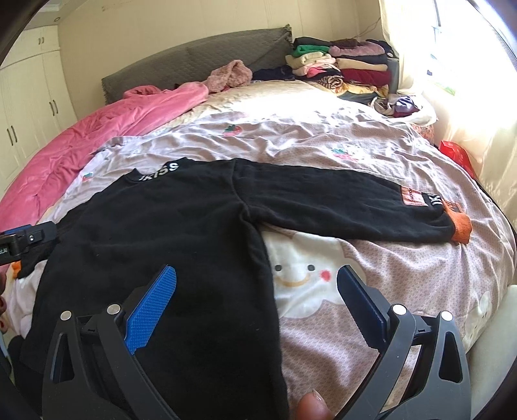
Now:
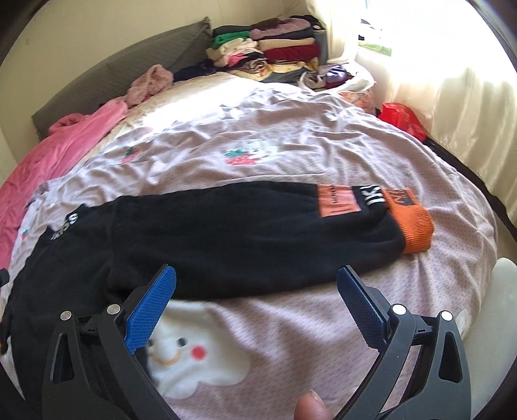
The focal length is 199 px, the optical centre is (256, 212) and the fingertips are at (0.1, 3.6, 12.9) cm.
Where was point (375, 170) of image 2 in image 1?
[436, 186]
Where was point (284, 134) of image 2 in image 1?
[373, 147]
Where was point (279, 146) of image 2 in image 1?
[371, 155]
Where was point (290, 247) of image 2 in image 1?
[388, 215]
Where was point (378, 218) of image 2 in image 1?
[439, 214]
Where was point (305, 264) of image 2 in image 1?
[398, 227]
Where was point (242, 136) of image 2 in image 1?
[341, 140]
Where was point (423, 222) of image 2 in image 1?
[466, 223]
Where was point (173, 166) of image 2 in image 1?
[291, 147]
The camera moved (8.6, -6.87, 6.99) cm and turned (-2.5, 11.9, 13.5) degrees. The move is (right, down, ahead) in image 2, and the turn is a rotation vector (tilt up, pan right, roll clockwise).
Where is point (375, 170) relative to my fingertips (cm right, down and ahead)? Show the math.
In image 1: (436, 186)
Lens distortion: too large to triangulate
Estimated depth ≈ 22.9 cm
Right of the camera ≈ 15.9 cm
Down from the camera ≈ -5.6 cm
Offset = (right, down, depth) - fingertips = (15.9, -5.6, 22.9) - (0.1, 3.6, 12.9) = (15.8, -9.2, 10.0) cm
If I closed now, would that point be between the fingertips? no
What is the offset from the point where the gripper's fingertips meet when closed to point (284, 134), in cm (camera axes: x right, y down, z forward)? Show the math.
In image 1: (373, 147)
Lens distortion: too large to triangulate
Estimated depth ≈ 32.6 cm
Right of the camera ≈ 4.8 cm
Down from the camera ≈ -13.5 cm
Offset = (right, down, depth) - fingertips = (4.8, -13.5, 32.6) - (0.1, 3.6, 12.9) = (4.7, -17.1, 19.7) cm
If I closed now, would that point be between the fingertips? no
